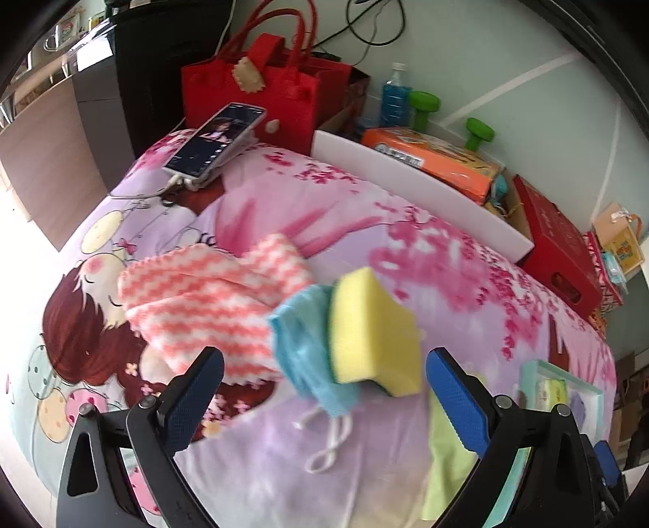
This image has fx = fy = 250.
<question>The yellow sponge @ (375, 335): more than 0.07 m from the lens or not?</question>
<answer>Yes.</answer>
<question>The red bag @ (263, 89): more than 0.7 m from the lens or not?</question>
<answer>No.</answer>
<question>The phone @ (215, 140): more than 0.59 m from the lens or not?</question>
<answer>No.</answer>
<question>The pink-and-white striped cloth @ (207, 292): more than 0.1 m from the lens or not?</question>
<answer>Yes.</answer>
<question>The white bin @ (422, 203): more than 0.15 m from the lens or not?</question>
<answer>Yes.</answer>
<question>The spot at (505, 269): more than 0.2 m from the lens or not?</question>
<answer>Yes.</answer>
